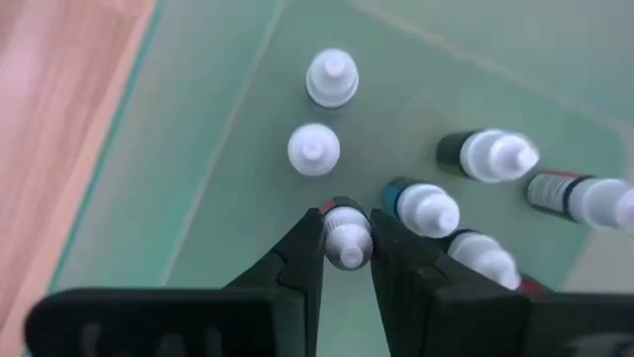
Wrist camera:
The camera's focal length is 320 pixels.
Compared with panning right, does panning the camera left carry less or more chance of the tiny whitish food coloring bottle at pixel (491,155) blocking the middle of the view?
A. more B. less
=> B
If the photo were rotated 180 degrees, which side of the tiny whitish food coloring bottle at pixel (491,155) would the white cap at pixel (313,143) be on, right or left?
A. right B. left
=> A
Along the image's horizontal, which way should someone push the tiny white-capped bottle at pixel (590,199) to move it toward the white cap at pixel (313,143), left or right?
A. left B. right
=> A
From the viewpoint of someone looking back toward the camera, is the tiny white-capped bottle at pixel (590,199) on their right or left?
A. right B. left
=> B
